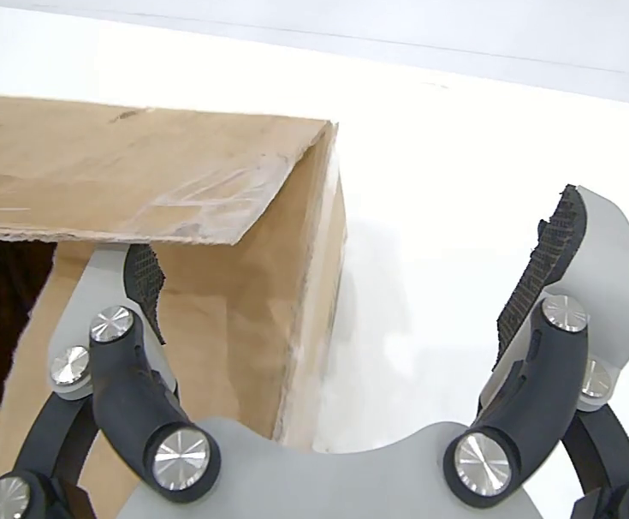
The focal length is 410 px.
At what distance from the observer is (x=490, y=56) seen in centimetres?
106.7

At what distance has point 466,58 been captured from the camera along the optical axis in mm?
1076

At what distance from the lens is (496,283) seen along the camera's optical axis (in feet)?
1.039

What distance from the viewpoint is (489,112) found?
13.85 inches

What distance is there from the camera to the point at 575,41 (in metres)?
1.041

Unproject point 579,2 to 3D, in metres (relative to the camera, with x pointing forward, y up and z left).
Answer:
(1.076, 0.795, -0.830)

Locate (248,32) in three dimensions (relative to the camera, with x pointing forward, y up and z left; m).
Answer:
(1.209, 0.709, 0.228)

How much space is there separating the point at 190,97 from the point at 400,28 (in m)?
0.974

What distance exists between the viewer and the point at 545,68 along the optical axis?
103.3 centimetres

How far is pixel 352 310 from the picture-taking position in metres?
0.331

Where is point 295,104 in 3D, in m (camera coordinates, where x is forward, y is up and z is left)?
(0.390, 0.151, 0.025)

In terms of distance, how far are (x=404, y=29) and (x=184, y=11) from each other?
0.748m

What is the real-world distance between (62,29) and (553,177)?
0.569 metres

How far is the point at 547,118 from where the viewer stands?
0.342 m

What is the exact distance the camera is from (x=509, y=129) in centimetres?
34.5

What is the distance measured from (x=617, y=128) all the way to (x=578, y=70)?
0.934m

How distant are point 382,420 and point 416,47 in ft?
3.653
